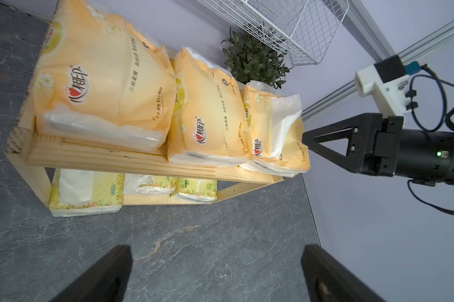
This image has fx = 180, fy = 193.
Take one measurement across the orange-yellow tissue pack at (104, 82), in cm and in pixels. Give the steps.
Real size ~ 12.2 cm
Edge pixels: (93, 141), (118, 15)
Size in pixels = sqrt((118 - 93)**2 + (141 - 15)**2) = 128 px
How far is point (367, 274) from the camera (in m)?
0.616
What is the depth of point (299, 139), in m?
0.287
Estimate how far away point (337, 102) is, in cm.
77.4
